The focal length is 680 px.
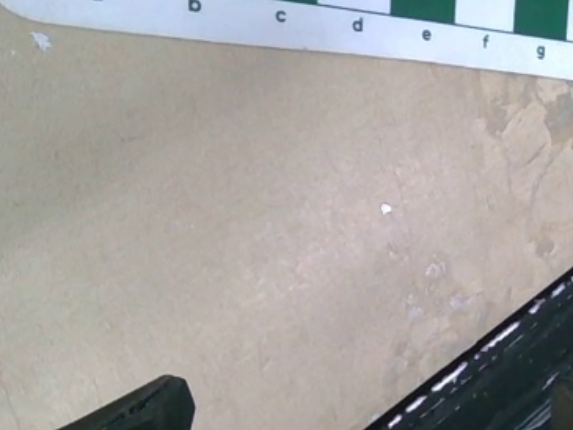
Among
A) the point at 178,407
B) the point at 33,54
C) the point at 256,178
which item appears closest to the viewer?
the point at 178,407

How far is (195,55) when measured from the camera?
0.304 meters

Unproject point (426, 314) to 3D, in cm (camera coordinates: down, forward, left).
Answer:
(5.4, 35.6, -7.5)

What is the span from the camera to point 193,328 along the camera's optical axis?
316 mm

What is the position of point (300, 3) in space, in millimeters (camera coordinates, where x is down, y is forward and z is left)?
(-94, 315, -8)

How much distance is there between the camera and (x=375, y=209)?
0.339m

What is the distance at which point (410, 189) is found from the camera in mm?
345

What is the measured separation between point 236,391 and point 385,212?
114 mm

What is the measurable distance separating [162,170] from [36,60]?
0.200 ft

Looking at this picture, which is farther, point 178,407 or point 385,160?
point 385,160

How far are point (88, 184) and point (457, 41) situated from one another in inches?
7.43

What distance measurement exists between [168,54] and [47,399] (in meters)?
0.153

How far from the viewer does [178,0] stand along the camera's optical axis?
29.9 centimetres

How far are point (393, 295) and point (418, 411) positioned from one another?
68 millimetres

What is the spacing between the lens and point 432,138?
0.346 meters

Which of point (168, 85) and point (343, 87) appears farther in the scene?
point (343, 87)

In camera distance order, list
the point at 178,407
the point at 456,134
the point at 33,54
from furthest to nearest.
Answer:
the point at 456,134 → the point at 33,54 → the point at 178,407

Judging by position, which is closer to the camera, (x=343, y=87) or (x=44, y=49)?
(x=44, y=49)

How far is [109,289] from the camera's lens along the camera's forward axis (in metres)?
0.302

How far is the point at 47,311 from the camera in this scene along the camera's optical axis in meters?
0.296

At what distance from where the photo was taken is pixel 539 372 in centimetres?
38.2

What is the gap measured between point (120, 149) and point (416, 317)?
0.168 meters

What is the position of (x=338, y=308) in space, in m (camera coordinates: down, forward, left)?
(0.047, 0.338, -0.027)
